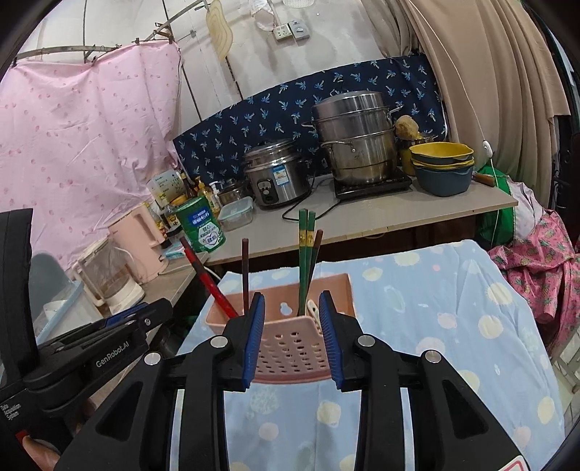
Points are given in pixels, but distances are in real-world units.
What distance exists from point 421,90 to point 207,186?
3.716ft

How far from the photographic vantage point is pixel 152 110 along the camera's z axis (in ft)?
2.764

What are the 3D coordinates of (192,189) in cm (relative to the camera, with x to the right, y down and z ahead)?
(-52.0, -28.5, 107.7)

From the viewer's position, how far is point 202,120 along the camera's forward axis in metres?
1.098

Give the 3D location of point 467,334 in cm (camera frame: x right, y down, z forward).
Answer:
(27.9, 14.3, 25.2)

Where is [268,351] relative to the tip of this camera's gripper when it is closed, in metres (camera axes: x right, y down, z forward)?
(-0.031, 0.101, 0.132)

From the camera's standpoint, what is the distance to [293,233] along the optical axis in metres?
0.684

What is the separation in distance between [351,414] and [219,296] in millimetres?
241

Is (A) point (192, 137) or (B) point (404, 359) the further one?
(A) point (192, 137)

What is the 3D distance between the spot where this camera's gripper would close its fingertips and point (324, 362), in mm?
194

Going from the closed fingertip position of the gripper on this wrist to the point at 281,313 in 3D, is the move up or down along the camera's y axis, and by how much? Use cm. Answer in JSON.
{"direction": "down", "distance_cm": 6.2}

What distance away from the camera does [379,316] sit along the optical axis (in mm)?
356

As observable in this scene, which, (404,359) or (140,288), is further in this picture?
(140,288)

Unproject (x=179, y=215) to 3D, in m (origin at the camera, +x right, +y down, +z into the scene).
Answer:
(-0.376, -0.095, 0.689)

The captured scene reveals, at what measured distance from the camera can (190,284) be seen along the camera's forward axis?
2.363 ft

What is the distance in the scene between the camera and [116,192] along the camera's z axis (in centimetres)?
71.4

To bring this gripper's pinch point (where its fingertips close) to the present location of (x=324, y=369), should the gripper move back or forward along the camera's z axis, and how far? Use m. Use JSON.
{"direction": "forward", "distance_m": 0.150}

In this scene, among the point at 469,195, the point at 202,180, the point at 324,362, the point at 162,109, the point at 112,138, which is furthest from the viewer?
the point at 202,180

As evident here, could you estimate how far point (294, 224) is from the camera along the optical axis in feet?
2.404

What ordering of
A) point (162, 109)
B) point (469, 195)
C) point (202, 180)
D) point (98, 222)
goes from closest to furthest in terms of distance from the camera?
point (469, 195) → point (98, 222) → point (162, 109) → point (202, 180)

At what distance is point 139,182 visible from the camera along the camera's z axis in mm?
897

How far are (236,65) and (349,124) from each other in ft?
2.678

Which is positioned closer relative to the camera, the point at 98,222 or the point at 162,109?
the point at 98,222

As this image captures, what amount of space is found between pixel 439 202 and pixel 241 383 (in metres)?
0.713

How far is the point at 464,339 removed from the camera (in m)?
0.247

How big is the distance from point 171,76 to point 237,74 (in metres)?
0.398

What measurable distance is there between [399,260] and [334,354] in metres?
0.439
